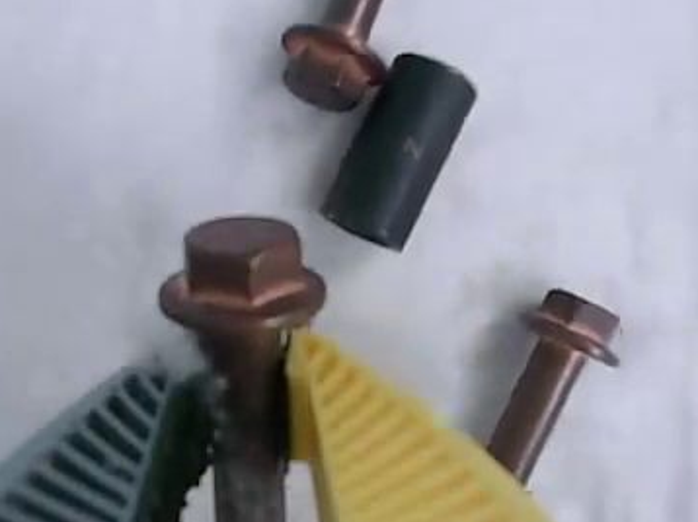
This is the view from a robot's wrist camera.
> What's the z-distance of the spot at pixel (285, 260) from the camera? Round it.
Around 5 inches.
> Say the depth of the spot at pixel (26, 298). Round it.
6 inches.
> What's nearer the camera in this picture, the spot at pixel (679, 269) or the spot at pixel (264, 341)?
The spot at pixel (264, 341) is nearer.
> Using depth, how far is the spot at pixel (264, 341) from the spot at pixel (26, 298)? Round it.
About 3 inches apart.
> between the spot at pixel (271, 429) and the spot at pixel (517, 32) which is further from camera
The spot at pixel (517, 32), I'd say.
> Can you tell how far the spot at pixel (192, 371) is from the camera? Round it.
Roughly 5 inches from the viewpoint.
